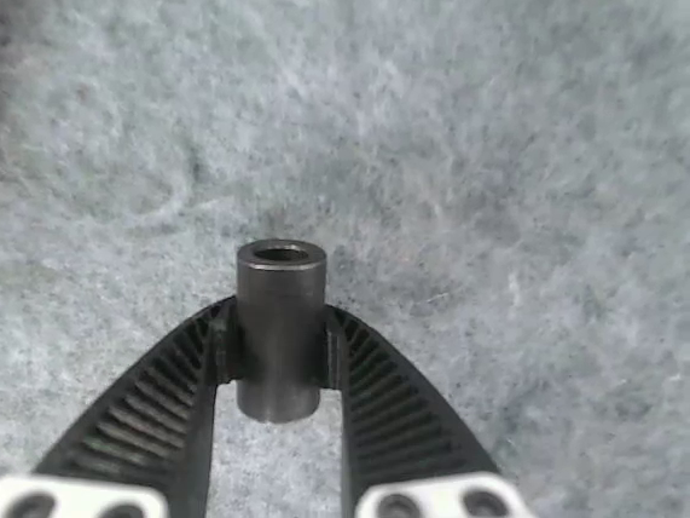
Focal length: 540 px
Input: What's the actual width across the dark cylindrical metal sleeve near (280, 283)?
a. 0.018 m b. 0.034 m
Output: a
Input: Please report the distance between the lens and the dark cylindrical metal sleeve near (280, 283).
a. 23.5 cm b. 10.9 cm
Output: b
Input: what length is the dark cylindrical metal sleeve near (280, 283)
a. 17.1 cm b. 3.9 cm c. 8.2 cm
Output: b
